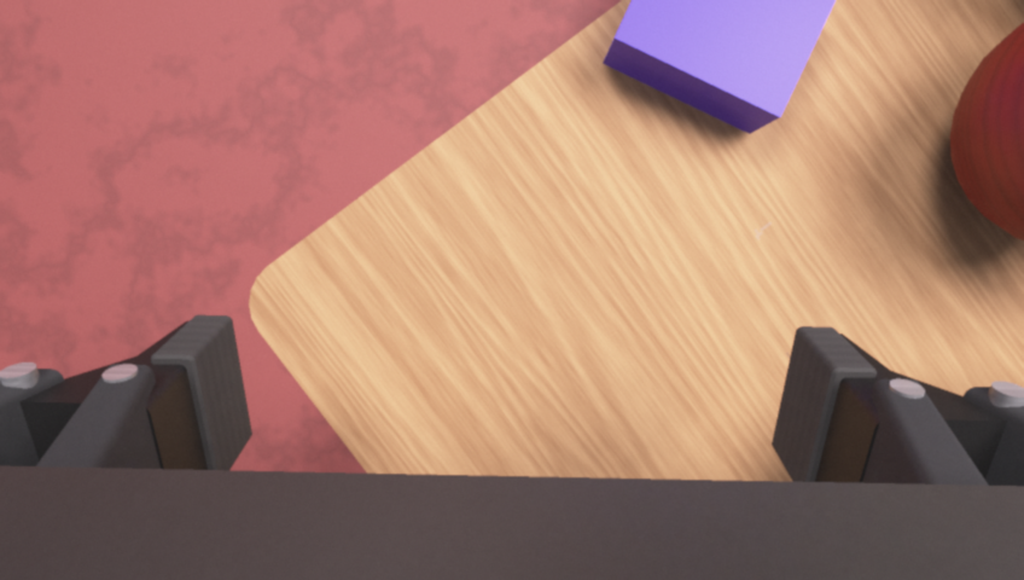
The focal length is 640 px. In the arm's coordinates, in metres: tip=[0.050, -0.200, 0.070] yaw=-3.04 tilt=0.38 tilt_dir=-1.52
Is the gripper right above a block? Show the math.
Block: pixel (720, 52)
Where the gripper would land: (509, 353)
Error right in the picture ≈ 0.047 m
Error up in the picture ≈ 0.072 m
Picture right, in the arm's axes = (cos(yaw), sin(yaw)) = (cos(-3.04), sin(-3.04)) = (-0.995, -0.101)
Picture up, in the arm's axes = (-sin(yaw), cos(yaw)) = (0.101, -0.995)
Move = error right × picture right + error up × picture up = 0.047 × (-0.995, -0.101) + 0.072 × (0.101, -0.995) = (-0.039, -0.076) m
Goal = tip + move = (0.050, -0.200) + (-0.039, -0.076) = (0.011, -0.276) m
Distance to move = √((-0.039)² + (-0.076)²) = 0.085 m
Lined up (within 0.02 m)? 0.085 ≥ 0.02, so no
